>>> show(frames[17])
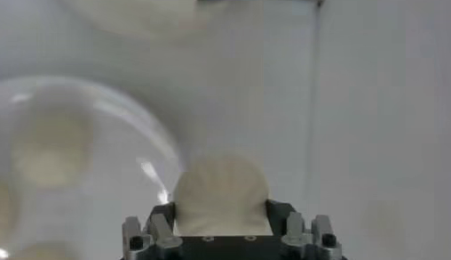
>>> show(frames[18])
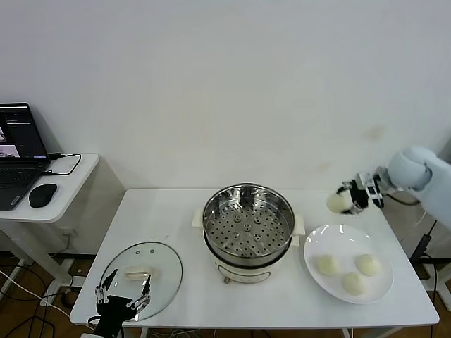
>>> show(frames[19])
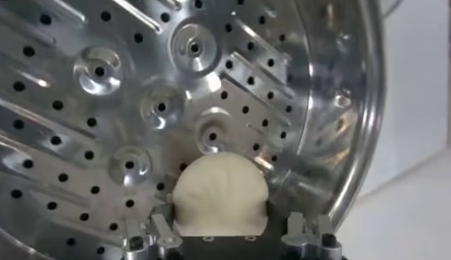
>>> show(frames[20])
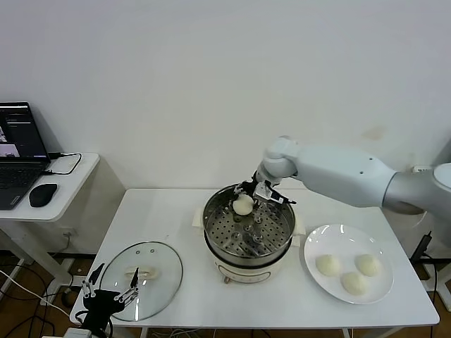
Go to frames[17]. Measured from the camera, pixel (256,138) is 16 inches away.
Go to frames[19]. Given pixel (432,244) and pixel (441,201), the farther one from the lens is pixel (441,201).
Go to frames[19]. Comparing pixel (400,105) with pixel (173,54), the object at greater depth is pixel (400,105).
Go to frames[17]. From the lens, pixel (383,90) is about 17 inches away.
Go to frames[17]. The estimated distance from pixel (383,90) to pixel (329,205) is 7 inches.
